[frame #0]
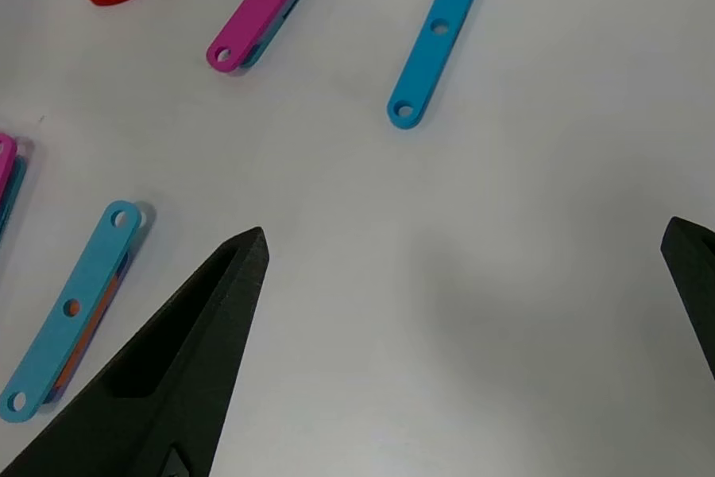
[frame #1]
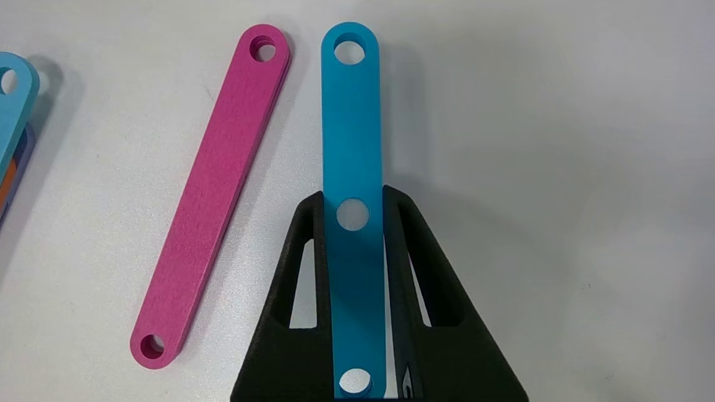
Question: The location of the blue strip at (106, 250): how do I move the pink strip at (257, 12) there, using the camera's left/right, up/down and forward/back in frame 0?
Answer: 7.1 cm left, 13.0 cm down, 1.9 cm back

